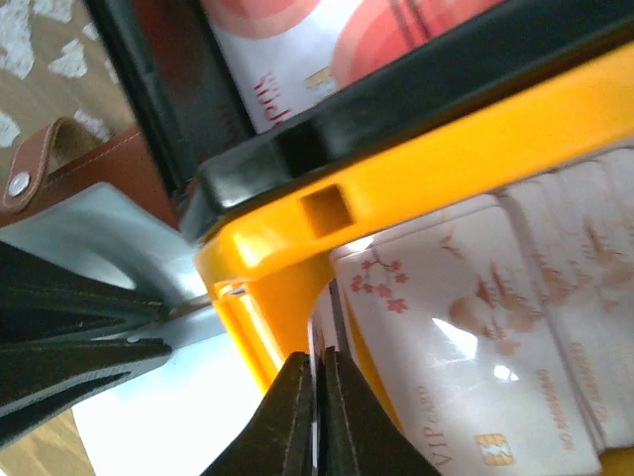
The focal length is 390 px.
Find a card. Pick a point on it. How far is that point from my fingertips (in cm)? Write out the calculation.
Where the fingertips would meet: at (320, 373), depth ≈ 9.6 cm
Card: at (446, 304), depth ≈ 11.3 cm
Forward = object depth − fingertip depth = 11.3 − 9.6 = 1.7 cm
Right of the fingertips ≈ 3.7 cm
Down from the fingertips ≈ -1.4 cm
Distance = √(forward² + right² + down²) = √(1.7² + 3.7² + (-1.4)²) = 4.3 cm
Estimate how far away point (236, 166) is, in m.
0.064
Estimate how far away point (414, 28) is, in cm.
11.3
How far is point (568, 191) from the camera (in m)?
0.106
